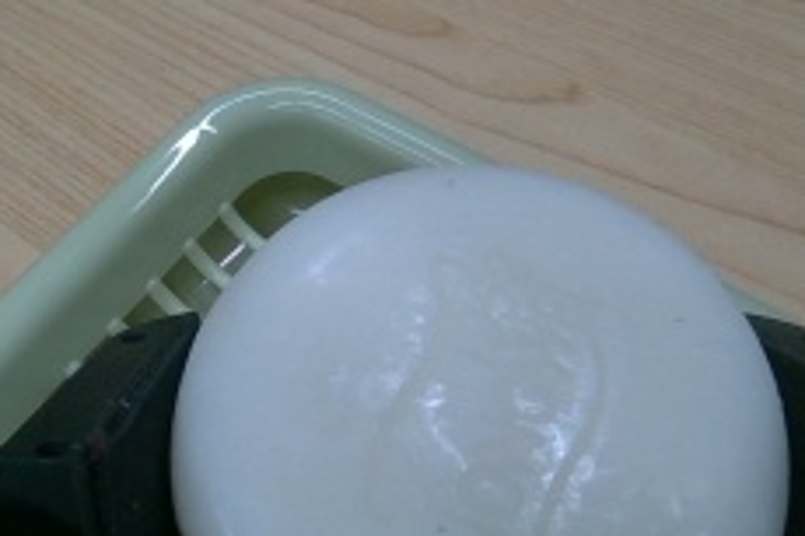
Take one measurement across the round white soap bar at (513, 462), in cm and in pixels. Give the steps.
True size ~ 6.0 cm
Edges: (173, 462), (785, 462)
Size in pixels = 785 - 173 = 612 px
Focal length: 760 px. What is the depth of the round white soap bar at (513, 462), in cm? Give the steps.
Distance from the camera = focal length * true size / size in pixels = 760 * 6.0 / 612 = 7.5 cm
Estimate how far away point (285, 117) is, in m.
0.122
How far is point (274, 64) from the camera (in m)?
0.168
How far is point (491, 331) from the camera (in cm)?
7.3
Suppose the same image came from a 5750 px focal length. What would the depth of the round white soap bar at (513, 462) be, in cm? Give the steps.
Distance from the camera = focal length * true size / size in pixels = 5750 * 6.0 / 612 = 56.4 cm
